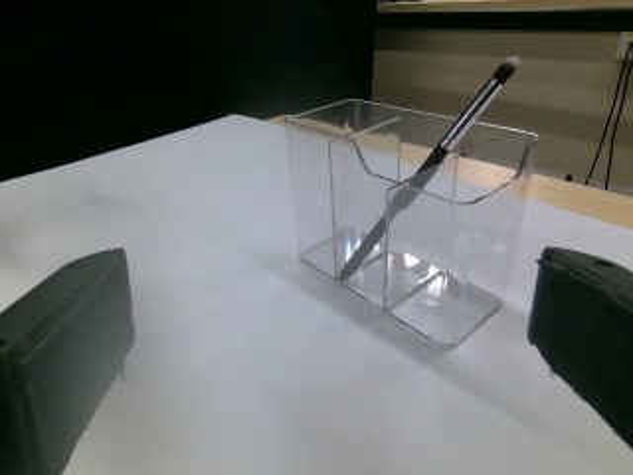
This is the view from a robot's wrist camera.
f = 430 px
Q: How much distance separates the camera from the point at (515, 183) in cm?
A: 20.2
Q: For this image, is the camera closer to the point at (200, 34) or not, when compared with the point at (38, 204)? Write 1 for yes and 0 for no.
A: 0
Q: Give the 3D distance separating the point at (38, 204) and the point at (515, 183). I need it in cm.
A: 43.0
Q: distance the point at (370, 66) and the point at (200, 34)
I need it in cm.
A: 63.0
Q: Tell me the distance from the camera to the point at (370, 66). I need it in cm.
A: 156.3
